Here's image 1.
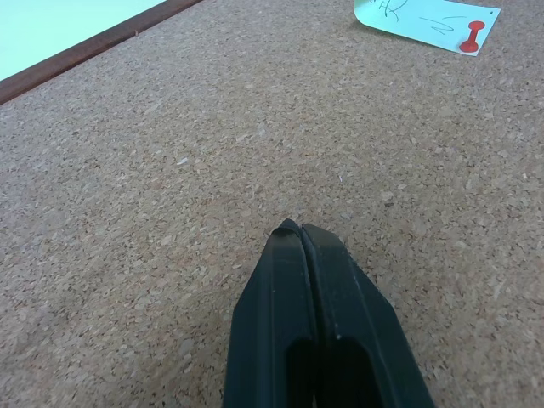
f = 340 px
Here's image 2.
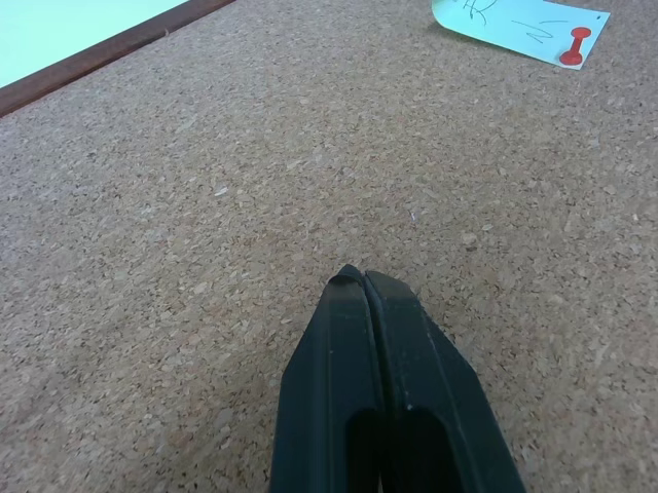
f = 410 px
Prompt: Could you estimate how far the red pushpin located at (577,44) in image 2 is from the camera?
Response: Looks like 0.170 metres.

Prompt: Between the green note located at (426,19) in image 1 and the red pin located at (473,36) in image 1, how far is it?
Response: They're about 0.028 metres apart.

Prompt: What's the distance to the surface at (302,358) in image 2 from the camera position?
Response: The camera is 0.072 metres from the surface at (302,358) in image 2.

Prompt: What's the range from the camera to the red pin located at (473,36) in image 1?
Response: About 0.171 metres.

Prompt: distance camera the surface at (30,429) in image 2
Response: 0.092 metres.

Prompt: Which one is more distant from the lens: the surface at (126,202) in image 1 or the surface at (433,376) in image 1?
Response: The surface at (126,202) in image 1, it's more distant.

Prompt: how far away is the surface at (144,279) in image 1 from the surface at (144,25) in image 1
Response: That's roughly 0.178 metres.

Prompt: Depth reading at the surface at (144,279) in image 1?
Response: Close to 0.104 metres.

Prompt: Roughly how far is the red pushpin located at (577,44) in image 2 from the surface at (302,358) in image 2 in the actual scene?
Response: Around 0.182 metres, point to point.

